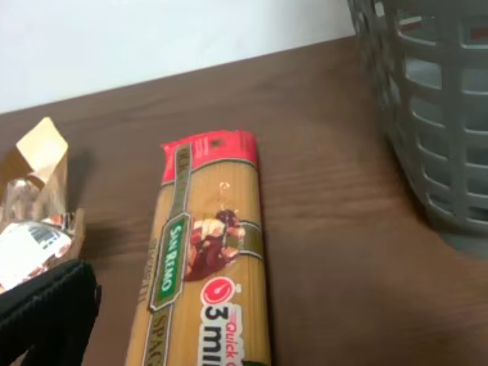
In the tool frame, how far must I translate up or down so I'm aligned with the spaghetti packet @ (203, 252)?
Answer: 117 millimeters down
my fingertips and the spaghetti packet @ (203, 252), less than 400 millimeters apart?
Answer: yep
